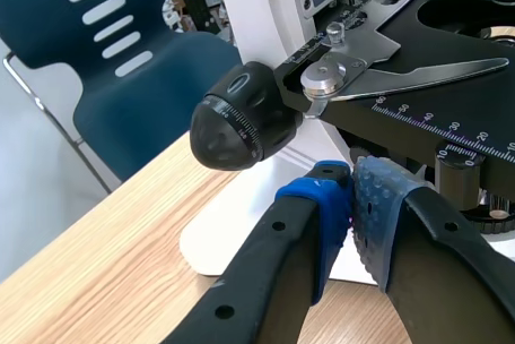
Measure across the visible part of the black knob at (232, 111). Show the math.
Actual size ≈ 4.8 cm
Edges: (214, 84), (263, 158)
Size in pixels = sqrt((263 - 214)^2 + (158 - 84)^2) = 89 px
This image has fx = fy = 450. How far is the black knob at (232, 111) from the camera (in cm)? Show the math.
Distance = focal length * actual size / size in pixels = 450 * 4.8 / 89 = 24.3 cm
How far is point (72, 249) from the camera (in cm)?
39.4
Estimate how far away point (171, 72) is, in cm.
114.7
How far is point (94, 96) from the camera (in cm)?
112.0
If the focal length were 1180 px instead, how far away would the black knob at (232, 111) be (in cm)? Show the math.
Distance = focal length * actual size / size in pixels = 1180 * 4.8 / 89 = 63.6 cm
